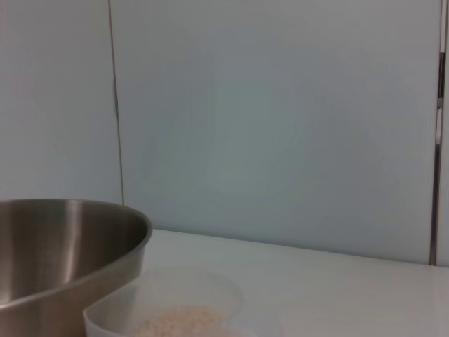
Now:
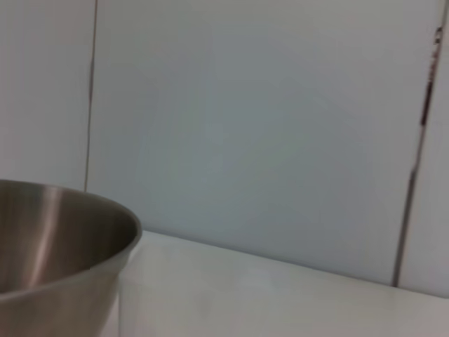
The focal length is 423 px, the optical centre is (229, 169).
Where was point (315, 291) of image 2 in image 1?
[347, 277]
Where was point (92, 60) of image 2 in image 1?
[114, 77]
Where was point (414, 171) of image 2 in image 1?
[438, 150]
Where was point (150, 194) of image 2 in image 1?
[181, 198]
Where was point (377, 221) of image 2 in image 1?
[406, 201]
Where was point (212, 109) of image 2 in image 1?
[230, 109]
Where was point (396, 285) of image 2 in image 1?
[434, 263]
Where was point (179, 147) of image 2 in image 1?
[202, 149]
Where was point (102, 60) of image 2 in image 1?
[123, 75]
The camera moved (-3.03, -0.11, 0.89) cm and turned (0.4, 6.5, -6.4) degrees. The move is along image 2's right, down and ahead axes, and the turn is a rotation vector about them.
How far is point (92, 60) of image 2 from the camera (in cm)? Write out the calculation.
Same point in image 1: (114, 77)
Lens distortion: small
Without the rotation = (114, 77) rotated by (-0.4, -6.5, 6.4) degrees = (72, 61)
Disparity in x = 72 − 92 = -20 px
Pixels from centre = 72 − 229 = -157 px
Depth = (focal length × move right − pixels from centre × move ahead) / disparity = (423 × (-3.03) − (-157) × 0.89) / (-20) = (-1281.69 − (-139.73)) / (-20) = -1141.96 / (-20) = 57.1 cm
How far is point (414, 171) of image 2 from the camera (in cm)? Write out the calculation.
Same point in image 1: (438, 150)
Lens distortion: small
Without the rotation = (438, 150) rotated by (-0.4, -6.5, 6.4) degrees = (382, 173)
Disparity in x = 382 − 414 = -32 px
Pixels from centre = 382 − 229 = 153 px
Depth = (focal length × move right − pixels from centre × move ahead) / disparity = (423 × (-3.03) − 153 × 0.89) / (-32) = (-1281.69 − 136.17) / (-32) = -1417.86 / (-32) = 44.3 cm
